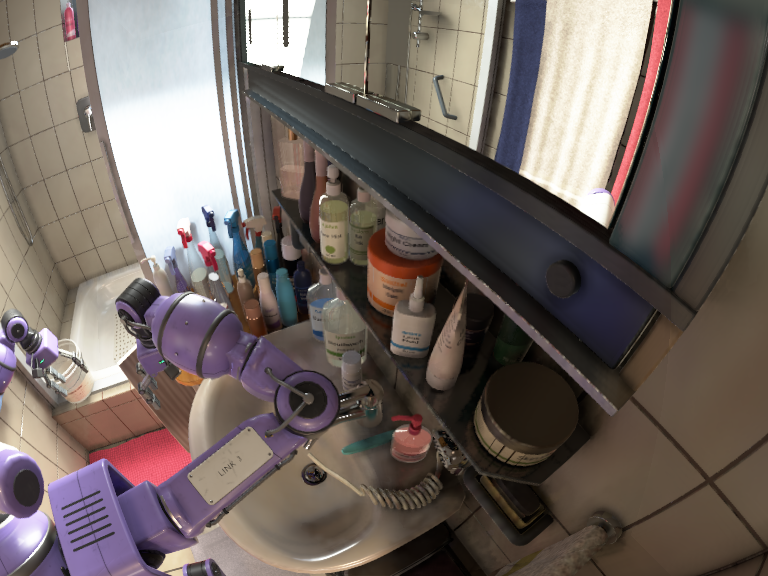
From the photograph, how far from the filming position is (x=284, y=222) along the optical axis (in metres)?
1.218

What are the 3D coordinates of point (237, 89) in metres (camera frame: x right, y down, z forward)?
(-0.442, -0.599, 0.931)

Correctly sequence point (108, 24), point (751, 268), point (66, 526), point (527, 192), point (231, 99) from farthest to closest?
point (231, 99) > point (108, 24) > point (66, 526) > point (751, 268) > point (527, 192)

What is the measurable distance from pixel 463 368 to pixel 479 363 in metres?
0.021

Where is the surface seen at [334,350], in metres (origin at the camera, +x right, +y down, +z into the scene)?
(-0.106, 0.134, 0.770)

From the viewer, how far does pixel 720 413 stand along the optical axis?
0.187 metres

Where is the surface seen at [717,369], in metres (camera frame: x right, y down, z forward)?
(0.249, 0.061, 0.187)

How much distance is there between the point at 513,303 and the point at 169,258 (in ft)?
3.190

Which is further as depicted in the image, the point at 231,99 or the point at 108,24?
the point at 231,99

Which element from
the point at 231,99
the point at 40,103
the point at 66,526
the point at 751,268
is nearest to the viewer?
the point at 751,268

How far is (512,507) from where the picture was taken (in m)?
0.419

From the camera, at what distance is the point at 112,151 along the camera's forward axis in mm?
793

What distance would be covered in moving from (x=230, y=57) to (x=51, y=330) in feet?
5.267

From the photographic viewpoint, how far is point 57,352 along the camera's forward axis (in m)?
0.667

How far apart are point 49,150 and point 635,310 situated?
7.210 ft

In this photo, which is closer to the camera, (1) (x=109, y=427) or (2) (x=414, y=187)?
(2) (x=414, y=187)

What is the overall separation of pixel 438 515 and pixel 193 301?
553 mm

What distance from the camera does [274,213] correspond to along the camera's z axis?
1031 millimetres

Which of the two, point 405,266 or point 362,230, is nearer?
point 405,266

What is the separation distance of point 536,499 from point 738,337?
344 mm

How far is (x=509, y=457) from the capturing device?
29.2 cm

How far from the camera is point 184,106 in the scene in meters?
0.847

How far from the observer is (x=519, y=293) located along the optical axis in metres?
0.174
